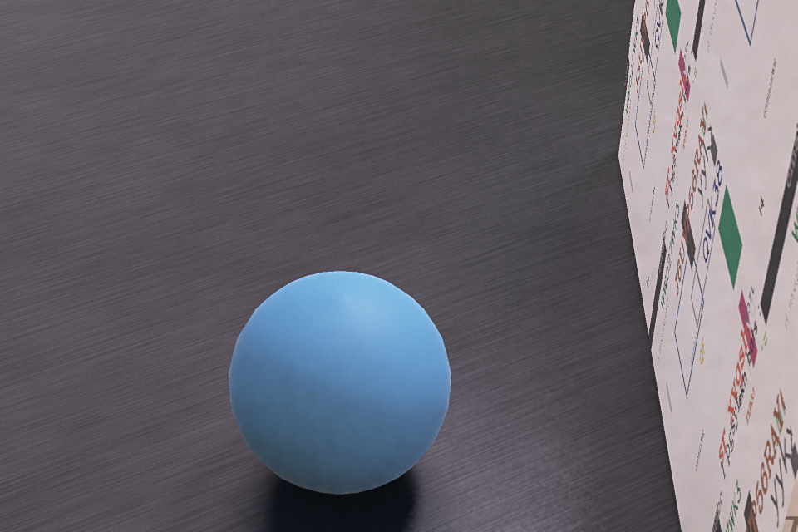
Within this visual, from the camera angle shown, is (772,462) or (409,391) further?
(409,391)

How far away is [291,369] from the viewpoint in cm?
40.7

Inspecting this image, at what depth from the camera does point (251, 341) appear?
1.376 ft

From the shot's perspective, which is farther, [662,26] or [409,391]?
[662,26]

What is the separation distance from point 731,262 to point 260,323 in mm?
135

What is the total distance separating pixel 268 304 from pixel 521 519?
101 mm

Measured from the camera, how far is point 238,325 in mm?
508

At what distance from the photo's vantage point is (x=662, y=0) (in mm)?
491

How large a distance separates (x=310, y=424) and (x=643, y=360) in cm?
14.1

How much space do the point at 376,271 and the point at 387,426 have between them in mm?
131

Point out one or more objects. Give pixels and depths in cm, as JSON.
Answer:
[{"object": "ball", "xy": [339, 382], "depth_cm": 40.4}]

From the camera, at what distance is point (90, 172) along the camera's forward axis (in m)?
0.58

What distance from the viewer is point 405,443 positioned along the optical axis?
0.42 metres

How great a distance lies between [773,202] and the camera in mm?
330

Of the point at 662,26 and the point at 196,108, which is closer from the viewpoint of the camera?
the point at 662,26

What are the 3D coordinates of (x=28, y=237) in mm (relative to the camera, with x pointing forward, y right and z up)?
(547, -140, 11)

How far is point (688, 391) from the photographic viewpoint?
0.43 m

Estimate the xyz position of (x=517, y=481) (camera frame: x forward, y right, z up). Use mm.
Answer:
(451, 37, -67)
